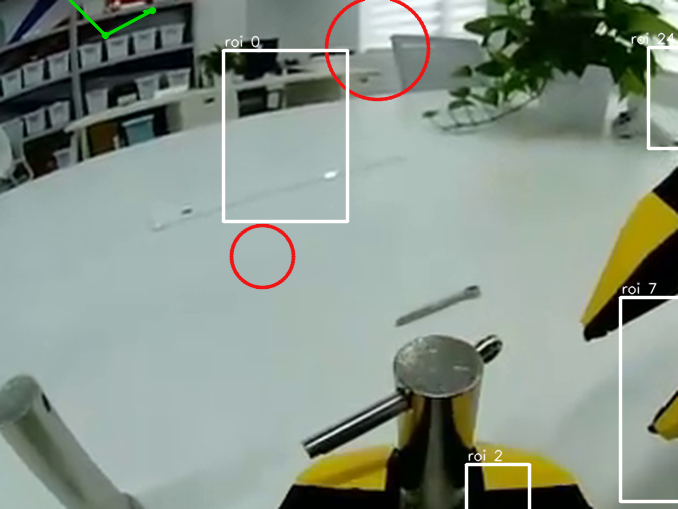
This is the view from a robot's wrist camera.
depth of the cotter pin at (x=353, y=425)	7.9 cm.
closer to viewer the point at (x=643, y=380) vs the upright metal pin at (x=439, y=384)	The upright metal pin at (x=439, y=384).
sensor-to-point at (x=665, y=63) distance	156.4 cm.
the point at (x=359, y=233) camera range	30.2 cm.
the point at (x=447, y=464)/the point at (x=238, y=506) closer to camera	The point at (x=447, y=464).
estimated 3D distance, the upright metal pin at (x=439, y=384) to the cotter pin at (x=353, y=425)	2.0 cm.
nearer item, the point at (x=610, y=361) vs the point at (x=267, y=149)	The point at (x=610, y=361).
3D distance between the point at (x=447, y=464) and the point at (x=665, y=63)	250.6 cm.
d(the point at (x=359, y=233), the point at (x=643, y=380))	21.2 cm.
